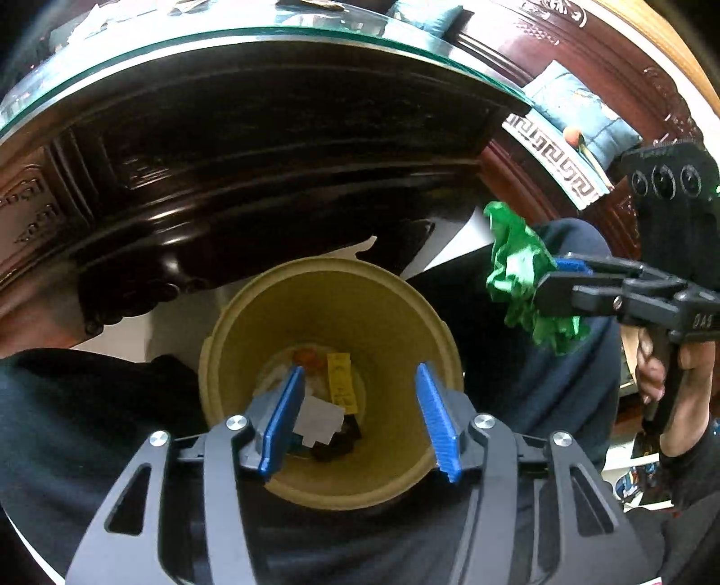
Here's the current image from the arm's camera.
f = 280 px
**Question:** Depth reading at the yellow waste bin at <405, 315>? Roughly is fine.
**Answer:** Judging by eye, the yellow waste bin at <405, 315> is 37 cm from the camera.

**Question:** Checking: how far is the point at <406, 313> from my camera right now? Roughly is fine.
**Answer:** The camera sees the point at <406, 313> at a depth of 37 cm.

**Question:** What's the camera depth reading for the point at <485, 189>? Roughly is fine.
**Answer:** The picture puts the point at <485, 189> at a depth of 73 cm.

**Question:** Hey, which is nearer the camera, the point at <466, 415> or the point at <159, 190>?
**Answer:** From the camera's viewpoint, the closer of the point at <466, 415> and the point at <159, 190> is the point at <466, 415>.

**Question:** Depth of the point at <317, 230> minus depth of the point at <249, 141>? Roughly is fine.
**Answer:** The depth gap between the point at <249, 141> and the farther point at <317, 230> is 13 cm.

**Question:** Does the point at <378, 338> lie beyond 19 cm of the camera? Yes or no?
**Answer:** Yes.

